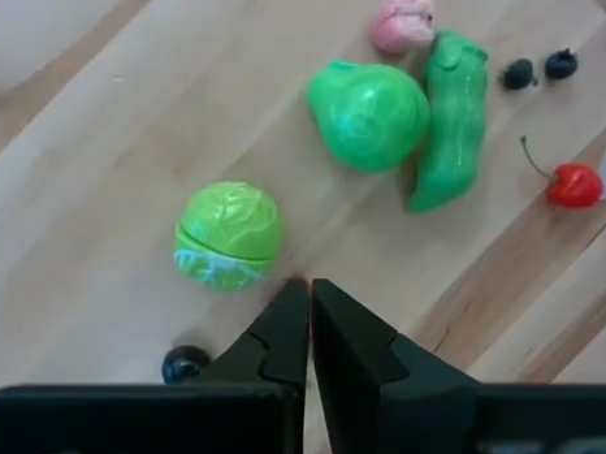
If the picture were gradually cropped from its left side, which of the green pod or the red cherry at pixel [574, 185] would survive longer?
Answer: the red cherry
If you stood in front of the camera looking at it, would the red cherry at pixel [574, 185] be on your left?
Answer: yes
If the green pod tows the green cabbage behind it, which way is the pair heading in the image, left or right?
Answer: right
